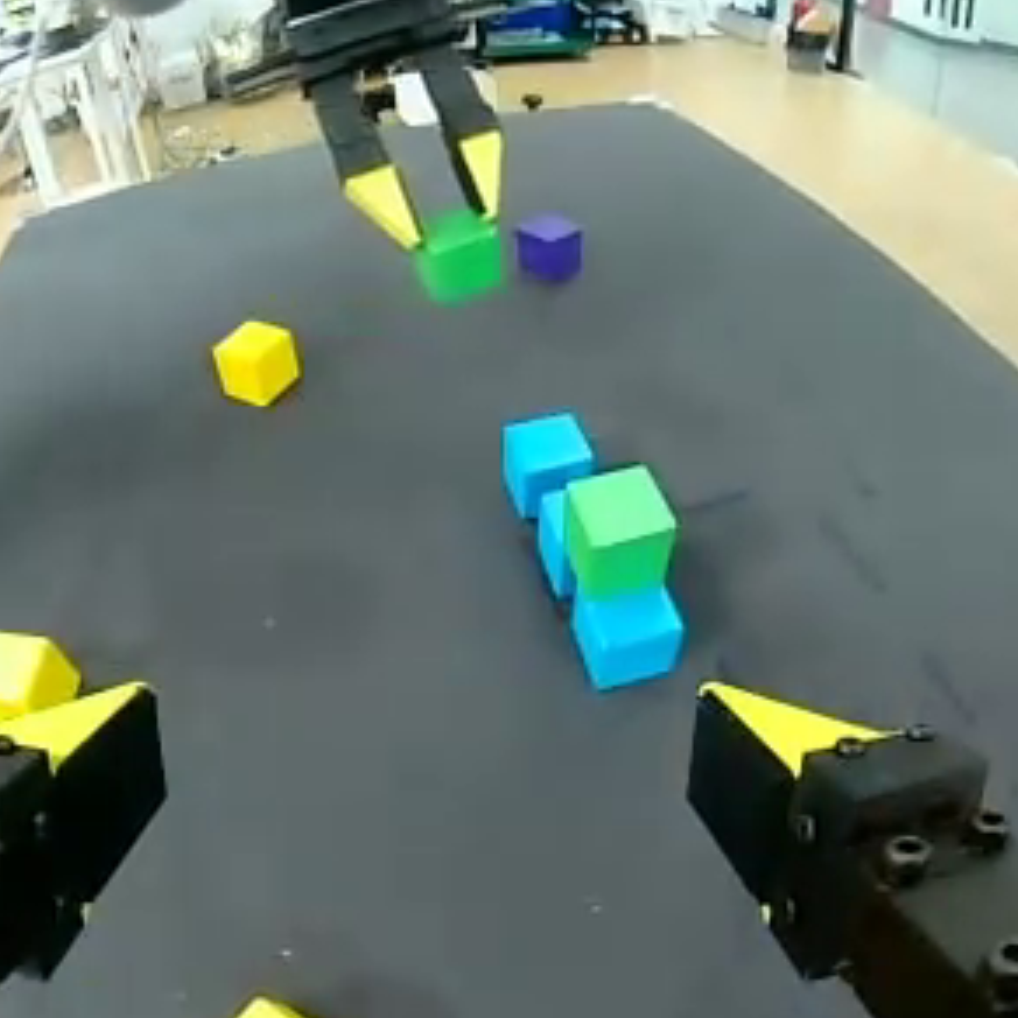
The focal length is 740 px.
the placed yellow cube at (22, 673) depth (cm) = 22.6
object width the green cube at (620, 529) (cm) = 3.5
the purple cube at (550, 243) camera distance (cm) = 43.7
estimated depth of the green cube at (620, 529) (cm) = 22.8
